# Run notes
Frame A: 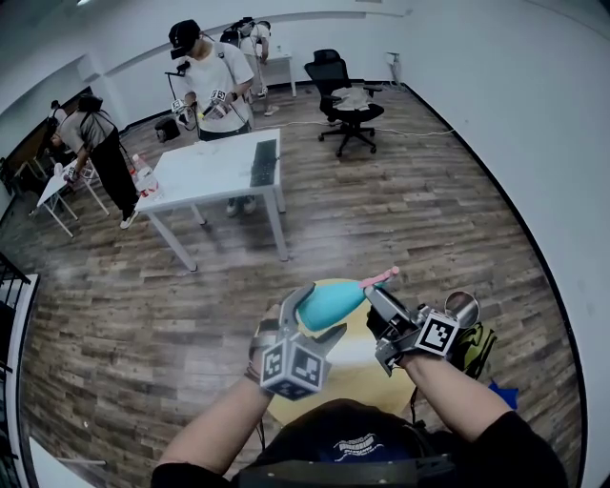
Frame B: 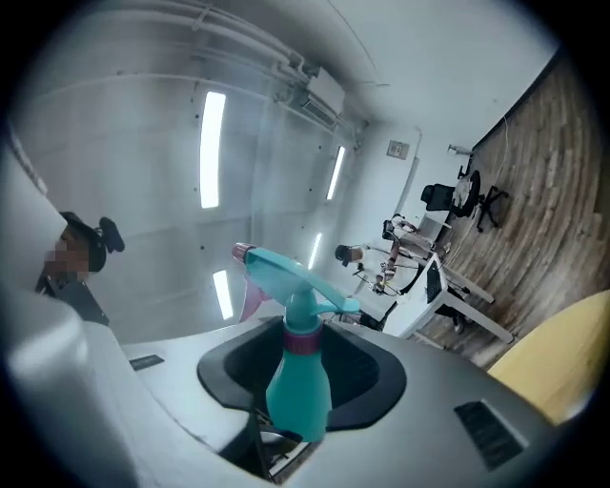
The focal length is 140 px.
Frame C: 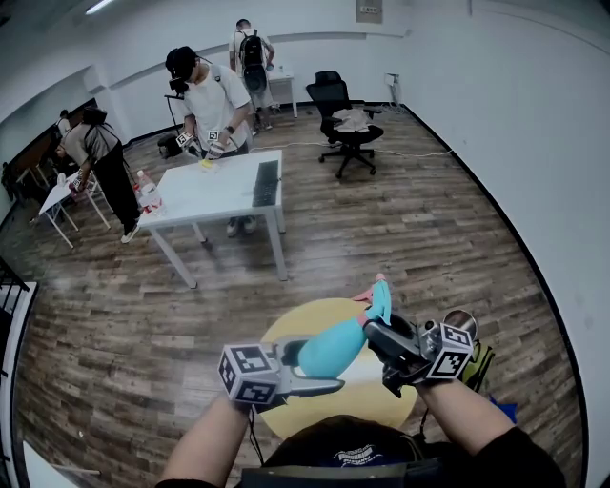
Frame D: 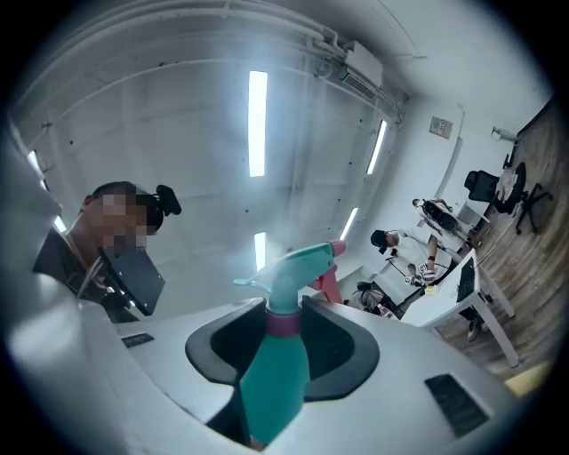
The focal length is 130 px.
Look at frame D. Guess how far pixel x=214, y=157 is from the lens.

2.37 meters.

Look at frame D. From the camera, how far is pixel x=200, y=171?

2.40 meters.

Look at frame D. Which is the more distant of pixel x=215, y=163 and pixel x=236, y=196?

Pixel x=236, y=196.

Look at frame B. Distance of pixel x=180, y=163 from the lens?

1.86 meters.

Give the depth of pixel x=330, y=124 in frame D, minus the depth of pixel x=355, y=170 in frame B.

-2.04 meters.

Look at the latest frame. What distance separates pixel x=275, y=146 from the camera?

2.64 meters.

